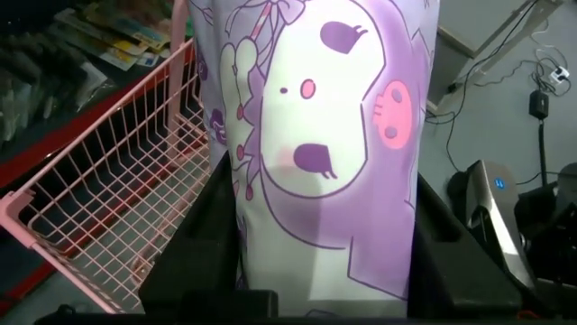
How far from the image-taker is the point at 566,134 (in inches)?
74.10

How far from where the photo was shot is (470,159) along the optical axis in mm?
1597

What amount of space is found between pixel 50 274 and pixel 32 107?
60.2cm

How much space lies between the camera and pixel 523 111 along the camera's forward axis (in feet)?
6.205

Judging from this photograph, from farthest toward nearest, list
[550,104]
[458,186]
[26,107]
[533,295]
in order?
[550,104] > [458,186] > [533,295] > [26,107]

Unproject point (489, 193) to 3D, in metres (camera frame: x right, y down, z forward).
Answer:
(0.832, 0.119, 1.193)

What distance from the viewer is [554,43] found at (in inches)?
91.83

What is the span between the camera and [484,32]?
2.202 m

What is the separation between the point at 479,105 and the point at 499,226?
975 mm

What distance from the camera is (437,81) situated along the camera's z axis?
1.825 meters

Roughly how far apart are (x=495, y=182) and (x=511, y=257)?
29.8 centimetres

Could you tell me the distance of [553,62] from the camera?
2205 mm

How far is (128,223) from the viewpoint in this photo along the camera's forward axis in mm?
1100

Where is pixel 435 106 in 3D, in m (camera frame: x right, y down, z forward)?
(0.879, -0.330, 1.702)

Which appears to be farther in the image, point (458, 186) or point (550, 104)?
point (550, 104)

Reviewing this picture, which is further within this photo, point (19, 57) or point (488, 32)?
point (488, 32)

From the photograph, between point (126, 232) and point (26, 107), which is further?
point (126, 232)

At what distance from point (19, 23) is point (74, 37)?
112 millimetres

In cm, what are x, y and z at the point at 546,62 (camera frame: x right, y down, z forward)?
(195.1, -74.4, 218.3)

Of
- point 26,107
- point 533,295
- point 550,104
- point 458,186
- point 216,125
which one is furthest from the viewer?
point 550,104

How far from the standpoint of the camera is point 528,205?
118.8cm

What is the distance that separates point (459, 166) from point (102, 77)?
161.0cm

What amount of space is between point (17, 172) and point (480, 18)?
2.871 m
